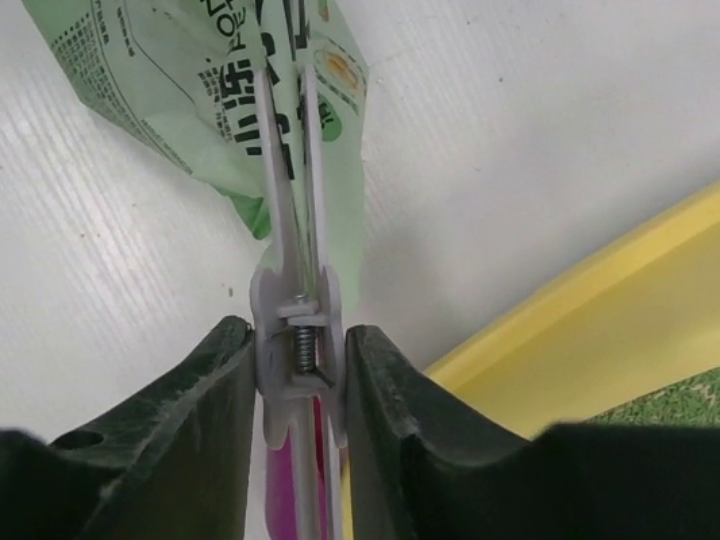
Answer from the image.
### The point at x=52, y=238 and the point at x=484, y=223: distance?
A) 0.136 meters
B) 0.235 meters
B

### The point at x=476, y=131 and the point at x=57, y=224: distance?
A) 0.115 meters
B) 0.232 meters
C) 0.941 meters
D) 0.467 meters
B

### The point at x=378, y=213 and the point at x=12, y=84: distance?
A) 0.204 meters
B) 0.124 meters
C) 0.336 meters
A

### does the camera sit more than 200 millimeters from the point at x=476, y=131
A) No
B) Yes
B

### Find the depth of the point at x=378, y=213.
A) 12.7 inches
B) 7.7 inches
A

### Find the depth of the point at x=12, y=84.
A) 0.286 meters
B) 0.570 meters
A

